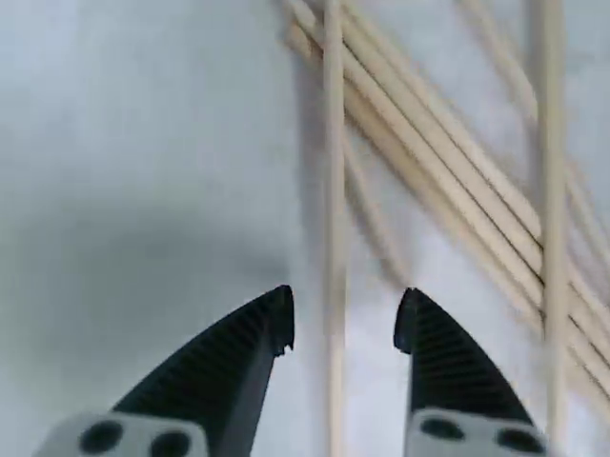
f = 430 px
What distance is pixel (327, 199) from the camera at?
5.4 in

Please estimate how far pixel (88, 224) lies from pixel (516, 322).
5.7 in

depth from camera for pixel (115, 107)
5.1 in

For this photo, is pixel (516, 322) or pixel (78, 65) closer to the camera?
pixel (78, 65)

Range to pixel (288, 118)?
5.2 in

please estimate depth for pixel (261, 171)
5.2 in

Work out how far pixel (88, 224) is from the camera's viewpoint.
5.3 in

